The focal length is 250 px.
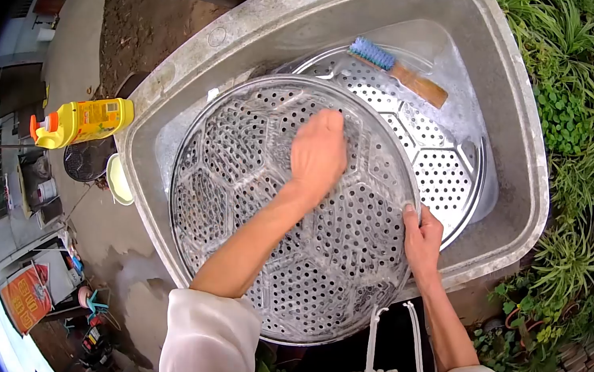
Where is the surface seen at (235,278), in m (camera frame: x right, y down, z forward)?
(-0.076, 0.107, 0.273)

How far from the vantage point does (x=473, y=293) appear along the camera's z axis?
3.368ft

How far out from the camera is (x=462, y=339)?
0.250 m

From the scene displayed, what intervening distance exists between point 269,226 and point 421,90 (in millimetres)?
361

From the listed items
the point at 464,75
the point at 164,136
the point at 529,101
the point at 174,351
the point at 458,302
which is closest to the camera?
the point at 174,351

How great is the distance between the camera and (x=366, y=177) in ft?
1.232

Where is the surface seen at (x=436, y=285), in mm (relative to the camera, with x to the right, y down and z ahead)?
(202, 147, 301)

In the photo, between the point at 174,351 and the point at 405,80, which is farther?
the point at 405,80

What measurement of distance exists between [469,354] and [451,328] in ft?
0.181

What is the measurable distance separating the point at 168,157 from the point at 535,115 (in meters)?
0.728

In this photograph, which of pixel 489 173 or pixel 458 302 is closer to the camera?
pixel 489 173

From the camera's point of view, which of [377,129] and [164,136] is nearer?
[377,129]

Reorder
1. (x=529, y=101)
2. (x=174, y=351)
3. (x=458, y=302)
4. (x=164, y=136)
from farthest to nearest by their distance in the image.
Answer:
(x=458, y=302), (x=164, y=136), (x=529, y=101), (x=174, y=351)

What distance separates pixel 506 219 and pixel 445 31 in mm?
390

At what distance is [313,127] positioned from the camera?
1.158 ft

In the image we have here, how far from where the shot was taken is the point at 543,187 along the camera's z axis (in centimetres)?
24.4

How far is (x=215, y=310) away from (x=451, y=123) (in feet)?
1.589

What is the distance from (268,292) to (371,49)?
1.657 feet

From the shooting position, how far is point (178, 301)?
223 millimetres

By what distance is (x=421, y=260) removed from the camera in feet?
1.023

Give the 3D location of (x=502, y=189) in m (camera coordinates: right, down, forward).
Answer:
(0.404, 0.002, 0.364)

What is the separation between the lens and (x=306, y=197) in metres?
0.345

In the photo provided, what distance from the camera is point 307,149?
0.349 meters
